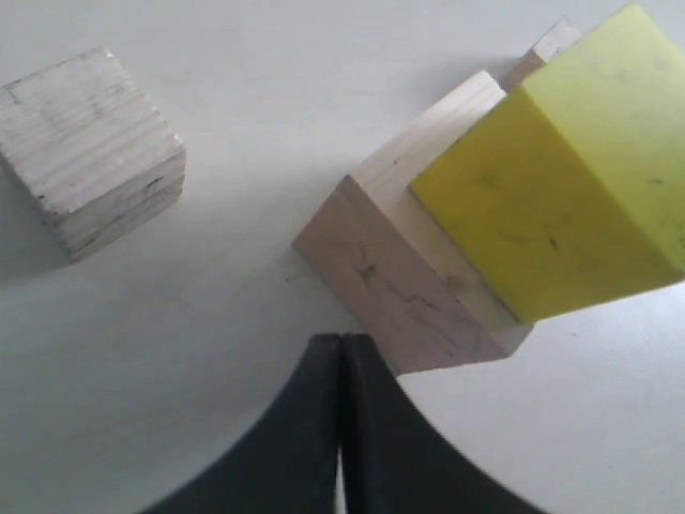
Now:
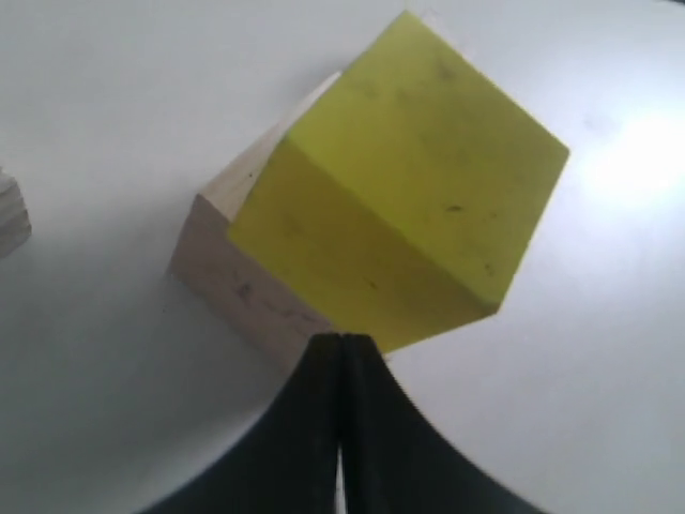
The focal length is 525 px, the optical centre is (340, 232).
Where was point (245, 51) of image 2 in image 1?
[378, 47]
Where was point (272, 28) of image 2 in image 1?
[405, 26]
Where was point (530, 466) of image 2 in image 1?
[623, 492]
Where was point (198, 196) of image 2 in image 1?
[347, 176]
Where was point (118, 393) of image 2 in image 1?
[240, 351]
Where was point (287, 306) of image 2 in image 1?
[412, 291]
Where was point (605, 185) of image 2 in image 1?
out of view
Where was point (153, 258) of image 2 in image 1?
[280, 232]
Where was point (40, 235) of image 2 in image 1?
[186, 199]
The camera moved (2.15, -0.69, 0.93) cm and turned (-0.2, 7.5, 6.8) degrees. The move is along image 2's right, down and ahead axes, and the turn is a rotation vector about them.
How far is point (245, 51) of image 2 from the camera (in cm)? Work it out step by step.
Match in image 1: (378, 47)
Lens distortion: small
With the camera's turn undone = (378, 47) rotated by (0.2, -7.5, -6.8) degrees = (287, 45)
Parallax in x = 287 - 245 = 42 px
Pixels from centre = 287 - 340 = -53 px
Depth = (focal length * move right - pixels from centre * move ahead) / parallax = (525 * 2.15 - (-53) * 0.93) / 42 = (1128.75 - (-49.29)) / 42 = 1178.04 / 42 = 28.0 cm
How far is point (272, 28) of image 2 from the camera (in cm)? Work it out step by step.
Match in image 1: (405, 26)
Lens distortion: small
With the camera's turn undone = (405, 26) rotated by (0.2, -7.5, -6.8) degrees = (311, 23)
Parallax in x = 311 - 272 = 39 px
Pixels from centre = 311 - 340 = -29 px
Depth = (focal length * move right - pixels from centre * move ahead) / parallax = (525 * 2.15 - (-29) * 0.93) / 39 = (1128.75 - (-26.97)) / 39 = 1155.72 / 39 = 29.6 cm
